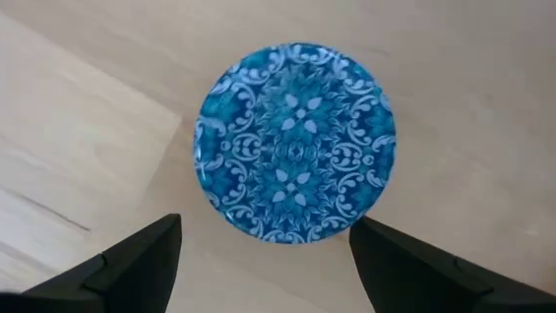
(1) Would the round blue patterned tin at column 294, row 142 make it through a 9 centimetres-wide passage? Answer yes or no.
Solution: yes
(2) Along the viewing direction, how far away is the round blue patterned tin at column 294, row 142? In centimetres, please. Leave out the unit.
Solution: 8.0
